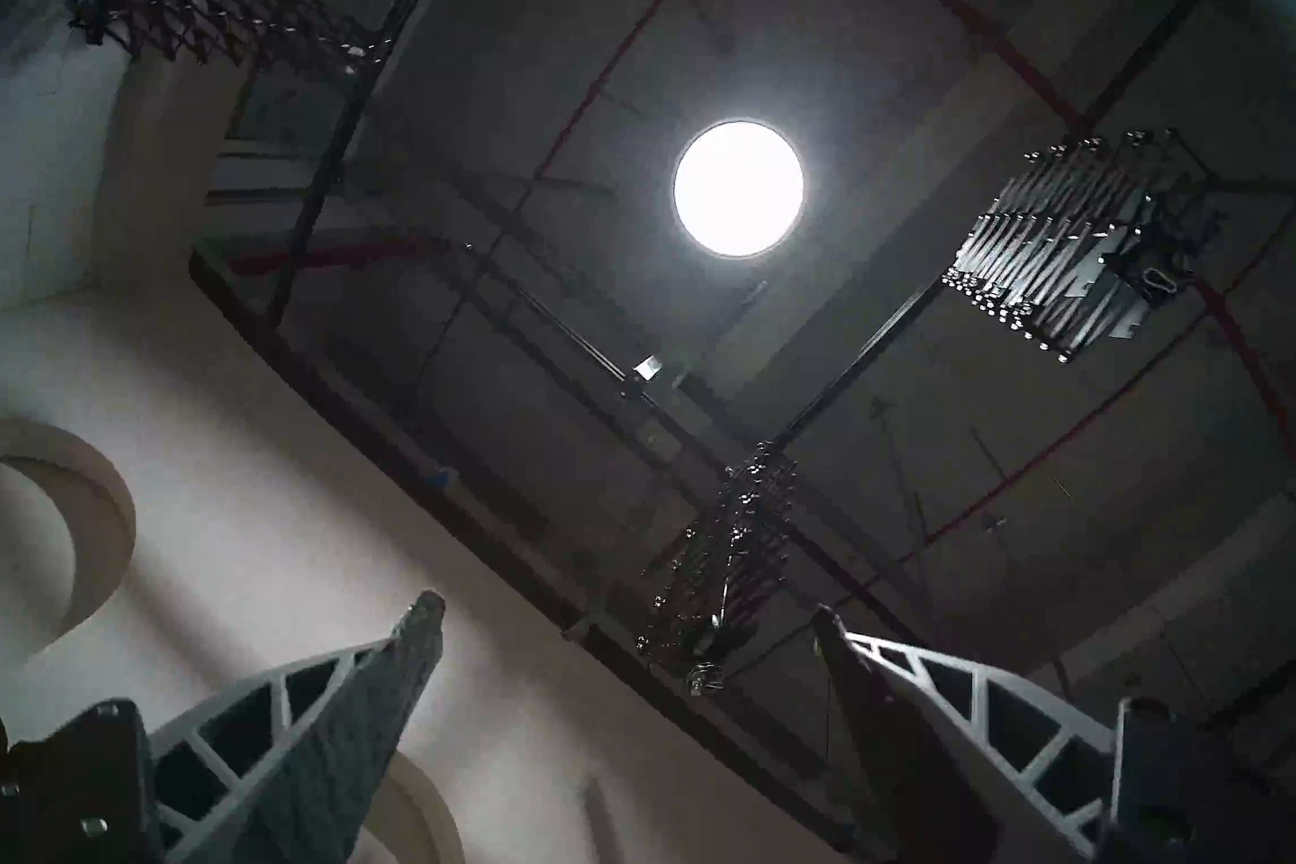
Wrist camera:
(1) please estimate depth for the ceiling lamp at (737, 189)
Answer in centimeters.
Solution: 170.8cm
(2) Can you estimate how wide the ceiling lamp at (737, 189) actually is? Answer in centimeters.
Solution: 43.1cm
